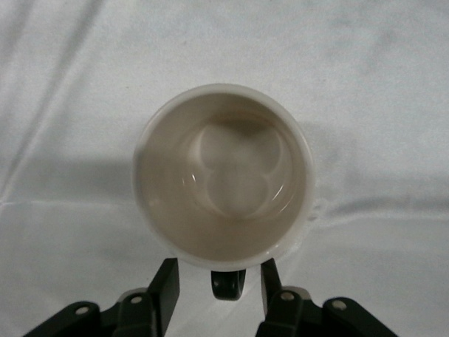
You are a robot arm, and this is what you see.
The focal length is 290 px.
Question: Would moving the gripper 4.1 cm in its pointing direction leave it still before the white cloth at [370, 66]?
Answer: yes

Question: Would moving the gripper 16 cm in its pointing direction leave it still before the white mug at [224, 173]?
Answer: no

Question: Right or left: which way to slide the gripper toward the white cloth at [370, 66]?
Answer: To grasp the white cloth at [370, 66], the jaws have to slide right.

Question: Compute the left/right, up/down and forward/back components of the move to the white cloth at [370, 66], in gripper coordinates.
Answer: In the gripper's own frame, the offset from the fingertips to the white cloth at [370, 66] is 11.0 cm right, 12.8 cm up and 6.2 cm forward.

